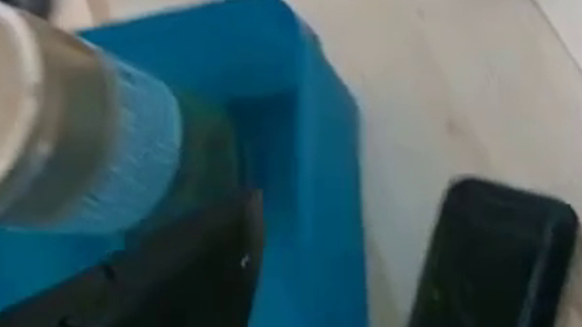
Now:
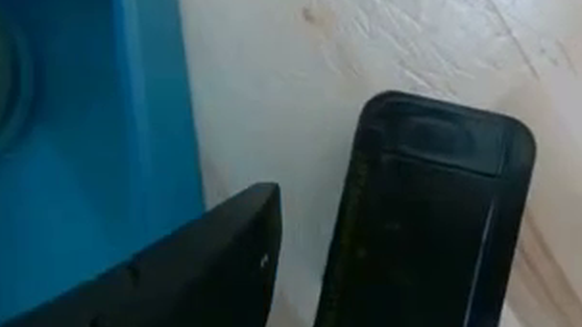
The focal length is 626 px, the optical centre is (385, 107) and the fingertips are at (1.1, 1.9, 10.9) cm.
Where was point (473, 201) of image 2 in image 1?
[517, 257]
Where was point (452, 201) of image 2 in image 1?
[507, 258]
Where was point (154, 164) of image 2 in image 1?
[313, 226]
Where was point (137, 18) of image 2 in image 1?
[312, 126]
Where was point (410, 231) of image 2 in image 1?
[472, 280]
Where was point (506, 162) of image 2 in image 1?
[546, 230]
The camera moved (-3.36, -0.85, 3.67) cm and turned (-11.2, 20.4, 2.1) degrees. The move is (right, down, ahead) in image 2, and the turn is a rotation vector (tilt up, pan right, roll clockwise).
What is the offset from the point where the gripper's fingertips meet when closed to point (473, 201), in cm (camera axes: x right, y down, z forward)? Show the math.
In image 1: (517, 257)
Lens distortion: small
Without the rotation = (517, 257) rotated by (11.2, -20.4, -2.1) degrees = (293, 129)
Parallax in x = 293 - 473 = -180 px
Pixels from centre = 293 - 385 = -92 px
Depth = (focal length × move right - pixels from centre × move ahead) / parallax = (626 × (-3.36) - (-92) × 3.67) / (-180) = (-2103.36 - (-337.64)) / (-180) = -1765.72 / (-180) = 9.8 cm
Right of the camera = (x - centre x) × depth / focal length = (473 - 385) × 9.8 / 626 = 1.4 cm
Down from the camera = (y - centre y) × depth / focal length = (201 - 107) × 9.8 / 626 = 1.5 cm
From the fingertips = (right, down, depth) - fingertips = (1.4, 1.5, 9.8) - (1.1, 1.9, 10.9) = (0.3, -0.4, -1.1) cm
Would closing now pinch that exact spot? yes
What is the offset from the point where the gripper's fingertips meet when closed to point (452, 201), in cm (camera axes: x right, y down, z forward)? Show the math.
In image 1: (507, 258)
Lens distortion: small
Without the rotation = (507, 258) rotated by (11.2, -20.4, -2.1) degrees = (284, 131)
Parallax in x = 284 - 452 = -168 px
Pixels from centre = 284 - 385 = -101 px
Depth = (focal length × move right - pixels from centre × move ahead) / parallax = (626 × (-3.36) - (-101) × 3.67) / (-168) = (-2103.36 - (-370.67)) / (-168) = -1732.69 / (-168) = 10.3 cm
Right of the camera = (x - centre x) × depth / focal length = (452 - 385) × 10.3 / 626 = 1.1 cm
Down from the camera = (y - centre y) × depth / focal length = (201 - 107) × 10.3 / 626 = 1.5 cm
From the fingertips = (right, down, depth) - fingertips = (1.1, 1.5, 10.3) - (1.1, 1.9, 10.9) = (0.0, -0.4, -0.6) cm
Would closing now pinch that exact spot? yes
